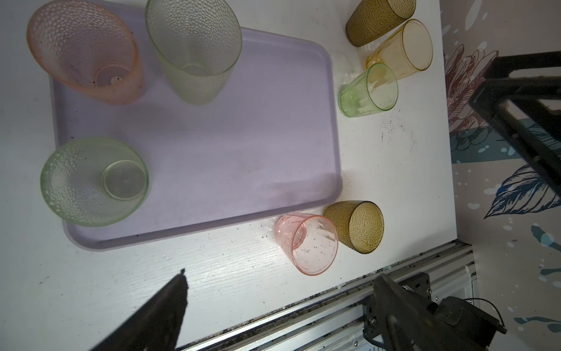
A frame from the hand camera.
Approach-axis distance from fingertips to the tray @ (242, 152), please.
219mm
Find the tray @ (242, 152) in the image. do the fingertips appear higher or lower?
Lower
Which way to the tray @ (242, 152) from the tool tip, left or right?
Left
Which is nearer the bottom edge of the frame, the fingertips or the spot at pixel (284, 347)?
The spot at pixel (284, 347)
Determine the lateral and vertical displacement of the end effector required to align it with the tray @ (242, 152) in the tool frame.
52mm to the left, 23mm down
